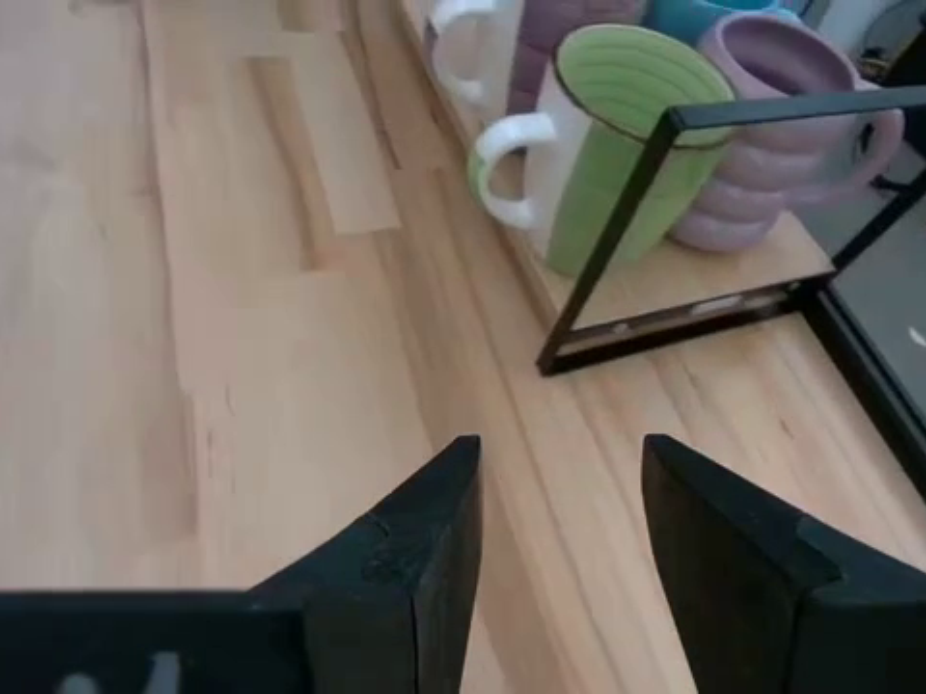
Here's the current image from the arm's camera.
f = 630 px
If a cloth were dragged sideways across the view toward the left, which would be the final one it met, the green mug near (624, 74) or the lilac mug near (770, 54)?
the green mug

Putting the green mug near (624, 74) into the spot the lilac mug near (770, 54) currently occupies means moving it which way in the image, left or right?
right

